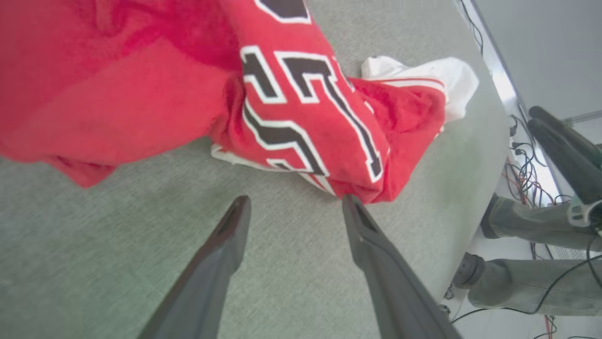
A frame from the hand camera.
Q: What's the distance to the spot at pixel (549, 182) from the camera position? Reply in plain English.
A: From the lens, the spot at pixel (549, 182) is about 1103 mm away.
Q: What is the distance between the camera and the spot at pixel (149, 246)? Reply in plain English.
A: The z-distance from the camera to the spot at pixel (149, 246) is 133 mm.
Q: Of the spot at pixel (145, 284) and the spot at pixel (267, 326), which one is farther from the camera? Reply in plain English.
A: In this photo, of the spot at pixel (267, 326) and the spot at pixel (145, 284), the more distant one is the spot at pixel (267, 326).
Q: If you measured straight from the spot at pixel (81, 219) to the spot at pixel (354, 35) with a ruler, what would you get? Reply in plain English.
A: The straight-line distance between the spot at pixel (81, 219) and the spot at pixel (354, 35) is 283 mm.
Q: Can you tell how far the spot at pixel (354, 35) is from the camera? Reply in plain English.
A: Seen from the camera, the spot at pixel (354, 35) lies at a depth of 253 mm.
